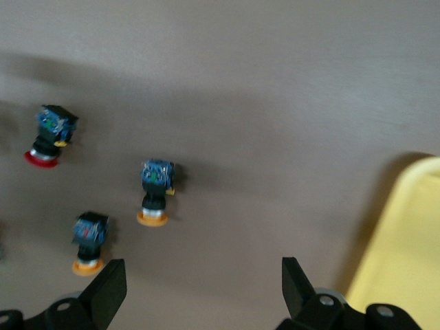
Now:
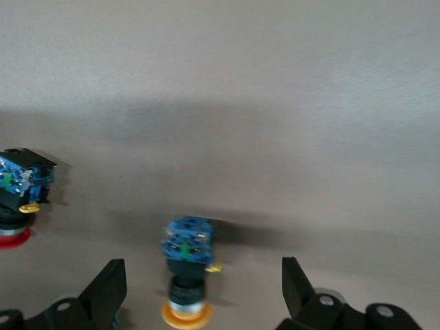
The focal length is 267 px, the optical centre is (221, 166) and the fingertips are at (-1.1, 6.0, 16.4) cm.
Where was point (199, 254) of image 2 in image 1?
[162, 181]
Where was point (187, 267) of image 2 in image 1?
[154, 187]
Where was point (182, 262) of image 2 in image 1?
[151, 184]
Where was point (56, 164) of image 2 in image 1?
[79, 118]
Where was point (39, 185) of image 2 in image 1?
[67, 130]
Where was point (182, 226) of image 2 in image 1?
[154, 162]
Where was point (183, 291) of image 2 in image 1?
[151, 201]
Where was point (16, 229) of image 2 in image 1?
[50, 156]
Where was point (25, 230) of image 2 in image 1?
[54, 159]
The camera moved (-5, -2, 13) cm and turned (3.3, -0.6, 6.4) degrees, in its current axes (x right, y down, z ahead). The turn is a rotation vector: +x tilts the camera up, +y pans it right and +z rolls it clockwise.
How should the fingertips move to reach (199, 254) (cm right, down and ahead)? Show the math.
Match in image 1: (162, 181)
Lens distortion: small
Without the rotation = (162, 181) rotated by (-3.3, 0.6, -6.4) degrees = (168, 203)
Disparity in y = 203 - 254 = -51 px
Pixels from centre = 203 - 166 = 37 px
Depth = (focal length · move down - pixels from centre · move ahead) / disparity = (267 · (-2) - 37 · 13) / (-51) = (-534 - 481) / (-51) = -1015 / (-51) = 19.9 cm
Right of the camera = (x - centre x) · depth / focal length = (199 - 221) · 19.9 / 267 = -1.6 cm
Down from the camera = (y - centre y) · depth / focal length = (254 - 166) · 19.9 / 267 = 6.6 cm
From the fingertips = (right, down, depth) - fingertips = (-1.6, 6.6, 19.9) - (-1.1, 6.0, 16.4) = (-0.5, 0.6, 3.5) cm
Between the fingers? no
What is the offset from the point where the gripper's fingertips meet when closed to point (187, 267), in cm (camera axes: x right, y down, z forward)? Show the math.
Match in image 1: (154, 187)
Lens distortion: small
Without the rotation = (154, 187) rotated by (-3.3, 0.6, -6.4) degrees = (160, 210)
Disparity in y = 210 - 267 = -57 px
Pixels from centre = 210 - 166 = 44 px
Depth = (focal length · move down - pixels from centre · move ahead) / disparity = (267 · (-2) - 44 · 13) / (-57) = (-534 - 572) / (-57) = -1106 / (-57) = 19.4 cm
Right of the camera = (x - centre x) · depth / focal length = (187 - 221) · 19.4 / 267 = -2.5 cm
Down from the camera = (y - centre y) · depth / focal length = (267 - 166) · 19.4 / 267 = 7.3 cm
From the fingertips = (right, down, depth) - fingertips = (-2.5, 7.3, 19.4) - (-1.1, 6.0, 16.4) = (-1.4, 1.3, 3.0) cm
Between the fingers? no
